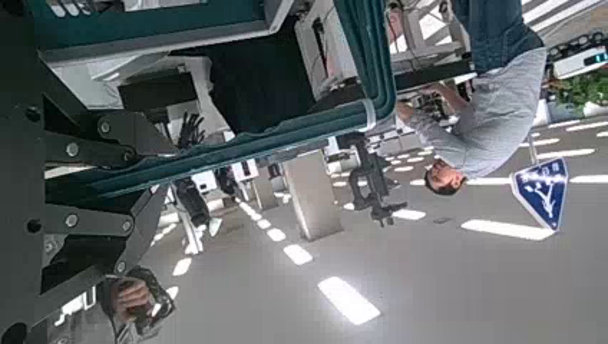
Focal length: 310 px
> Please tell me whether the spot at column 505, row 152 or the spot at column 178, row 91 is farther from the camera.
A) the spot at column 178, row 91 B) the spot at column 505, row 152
A
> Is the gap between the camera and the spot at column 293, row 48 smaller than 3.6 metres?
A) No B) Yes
B
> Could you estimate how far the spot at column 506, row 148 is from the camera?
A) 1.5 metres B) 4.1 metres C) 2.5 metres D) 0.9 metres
A
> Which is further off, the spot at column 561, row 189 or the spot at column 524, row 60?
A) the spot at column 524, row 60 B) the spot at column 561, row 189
B
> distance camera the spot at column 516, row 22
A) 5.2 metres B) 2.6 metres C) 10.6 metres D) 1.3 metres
D
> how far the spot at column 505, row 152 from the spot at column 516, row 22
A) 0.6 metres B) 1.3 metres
A
